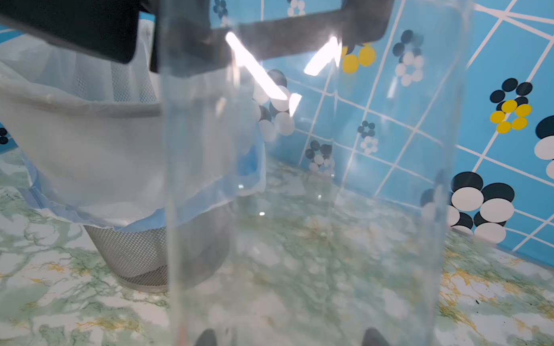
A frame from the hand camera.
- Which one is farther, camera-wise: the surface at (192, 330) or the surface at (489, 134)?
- The surface at (489, 134)
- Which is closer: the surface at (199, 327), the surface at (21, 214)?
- The surface at (199, 327)
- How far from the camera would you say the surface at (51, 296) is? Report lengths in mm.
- 349 millimeters
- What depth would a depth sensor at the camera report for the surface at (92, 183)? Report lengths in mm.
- 229 millimeters
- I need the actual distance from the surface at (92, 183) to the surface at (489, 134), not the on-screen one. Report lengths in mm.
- 611 millimeters
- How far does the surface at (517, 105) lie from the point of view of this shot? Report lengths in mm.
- 456 millimeters
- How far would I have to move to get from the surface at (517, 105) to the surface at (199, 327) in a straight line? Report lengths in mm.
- 577 millimeters
